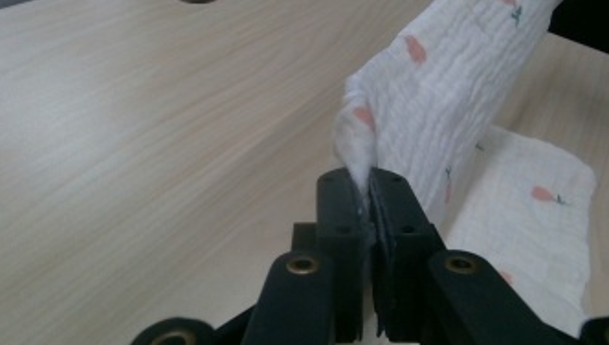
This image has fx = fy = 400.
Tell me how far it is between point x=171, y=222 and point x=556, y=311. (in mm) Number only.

225

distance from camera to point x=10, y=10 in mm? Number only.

379

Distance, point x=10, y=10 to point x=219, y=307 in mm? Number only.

363

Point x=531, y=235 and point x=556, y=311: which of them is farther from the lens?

point x=531, y=235

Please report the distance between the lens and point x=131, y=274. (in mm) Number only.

210

